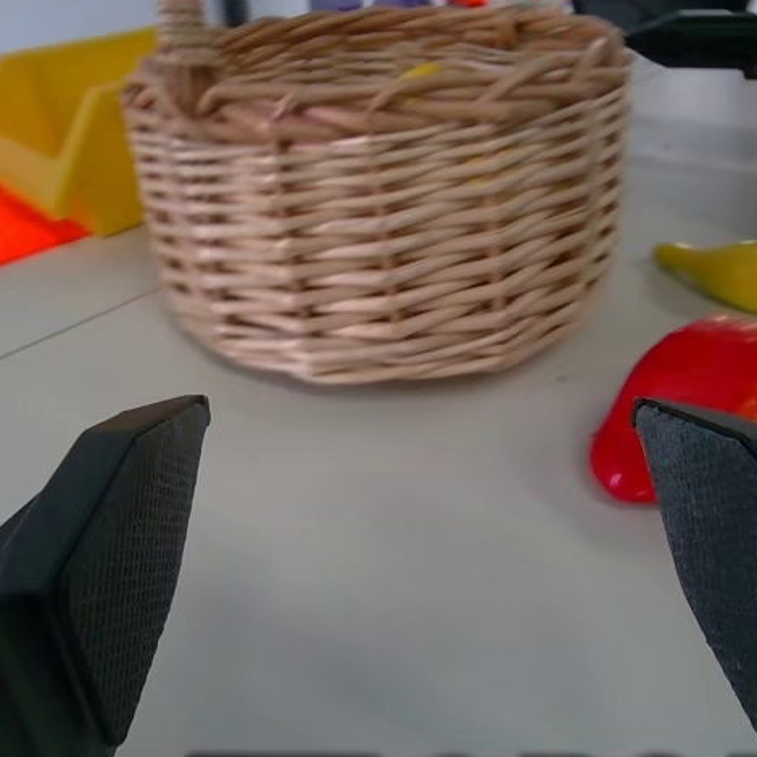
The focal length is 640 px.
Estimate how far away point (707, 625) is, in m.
0.083
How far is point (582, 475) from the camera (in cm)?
20.9
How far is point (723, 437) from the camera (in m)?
0.078
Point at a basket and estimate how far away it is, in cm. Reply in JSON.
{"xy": [380, 194], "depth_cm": 19.7}
